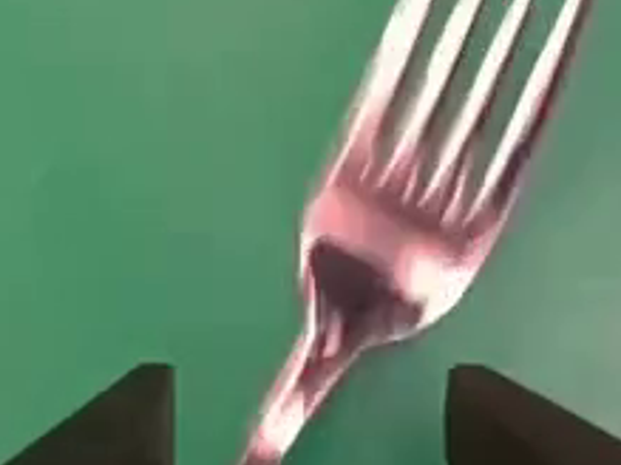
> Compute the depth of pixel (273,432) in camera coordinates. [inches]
5.0
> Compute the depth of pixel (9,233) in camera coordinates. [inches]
5.5
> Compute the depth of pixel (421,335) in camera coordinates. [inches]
5.1
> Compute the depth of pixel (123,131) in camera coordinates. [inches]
5.7
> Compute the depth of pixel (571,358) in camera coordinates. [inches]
5.1
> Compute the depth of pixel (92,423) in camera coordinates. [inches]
3.4
